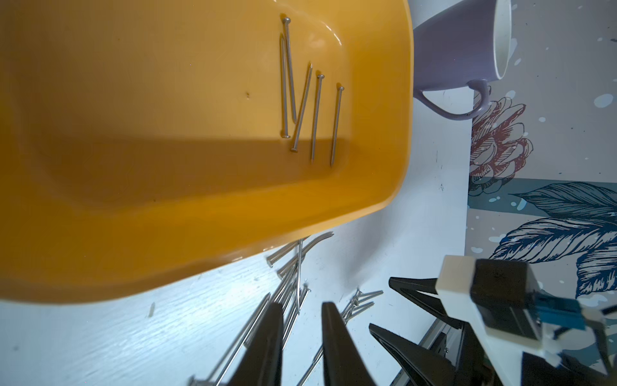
Query: How far laterally do the gripper fingers have to travel to be aligned with the shallow yellow plastic storage box seen at (155, 180), in m?
Result: Looks like 0.086 m to the left.
Query: Which side would I find the lilac mug seen at (461, 42) on relative to my fingers, left or right?
Result: Right, no doubt.
Query: Need depth of the shallow yellow plastic storage box seen at (155, 180) from the camera. Give it in m.
Result: Close to 0.125 m.
Query: Compute the depth of the lilac mug seen at (461, 42) in camera coordinates. Give it in m.
Result: Looks like 0.216 m.
